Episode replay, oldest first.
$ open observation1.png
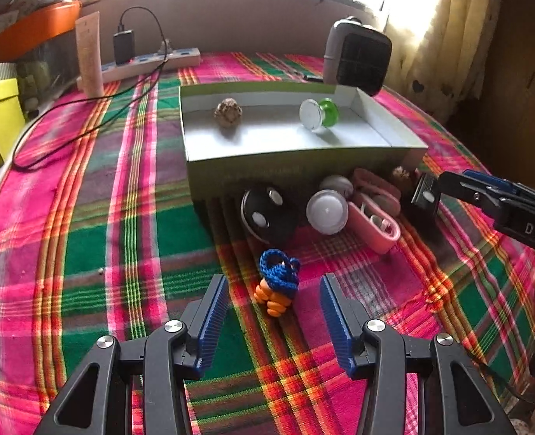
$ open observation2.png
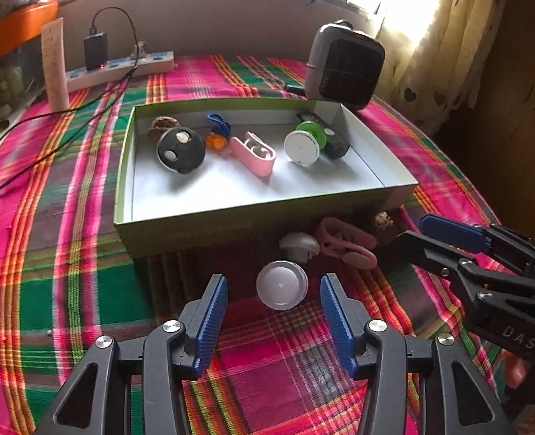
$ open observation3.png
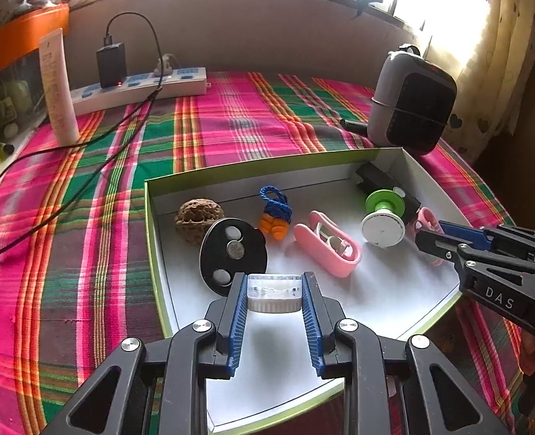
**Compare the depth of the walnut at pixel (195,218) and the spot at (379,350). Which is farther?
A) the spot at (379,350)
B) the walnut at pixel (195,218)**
B

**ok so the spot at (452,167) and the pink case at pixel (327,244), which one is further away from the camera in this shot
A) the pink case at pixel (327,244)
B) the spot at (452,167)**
B

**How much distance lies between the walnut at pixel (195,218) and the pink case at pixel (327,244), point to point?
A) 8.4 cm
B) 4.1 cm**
A

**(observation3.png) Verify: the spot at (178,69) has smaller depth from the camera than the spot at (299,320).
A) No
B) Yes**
A

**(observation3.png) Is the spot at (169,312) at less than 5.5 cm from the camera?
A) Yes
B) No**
B

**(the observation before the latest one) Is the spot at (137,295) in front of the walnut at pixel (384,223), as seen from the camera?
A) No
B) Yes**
B

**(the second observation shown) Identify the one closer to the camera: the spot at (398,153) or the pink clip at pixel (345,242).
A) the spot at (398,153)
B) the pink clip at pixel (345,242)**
B

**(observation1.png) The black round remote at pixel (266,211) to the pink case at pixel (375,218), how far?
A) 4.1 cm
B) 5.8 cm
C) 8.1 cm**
C

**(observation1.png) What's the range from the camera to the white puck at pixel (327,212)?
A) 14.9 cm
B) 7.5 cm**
A

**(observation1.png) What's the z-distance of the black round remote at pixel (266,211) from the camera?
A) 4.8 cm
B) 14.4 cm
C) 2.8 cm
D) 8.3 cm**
B

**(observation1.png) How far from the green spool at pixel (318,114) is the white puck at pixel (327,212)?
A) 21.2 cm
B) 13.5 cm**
B

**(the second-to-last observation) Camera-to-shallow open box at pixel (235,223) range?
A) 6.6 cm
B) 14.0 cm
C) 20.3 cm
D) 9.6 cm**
B

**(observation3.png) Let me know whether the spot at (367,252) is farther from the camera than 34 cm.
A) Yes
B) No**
B

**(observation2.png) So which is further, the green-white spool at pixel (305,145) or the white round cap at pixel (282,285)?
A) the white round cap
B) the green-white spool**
B

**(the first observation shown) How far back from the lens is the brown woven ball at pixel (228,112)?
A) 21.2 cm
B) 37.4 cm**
A

